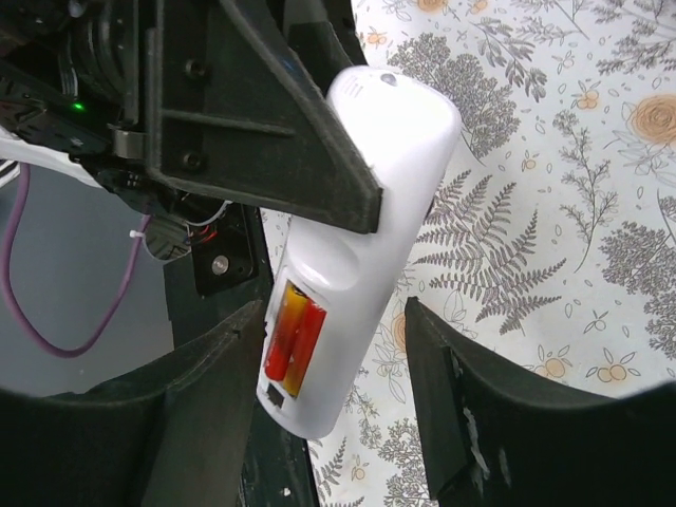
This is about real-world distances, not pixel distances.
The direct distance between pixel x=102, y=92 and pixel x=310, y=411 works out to 187 mm.
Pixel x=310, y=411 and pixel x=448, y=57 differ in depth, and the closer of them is pixel x=310, y=411.
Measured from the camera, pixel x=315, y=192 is 119 mm away.
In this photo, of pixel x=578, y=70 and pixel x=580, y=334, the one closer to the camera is pixel x=580, y=334.
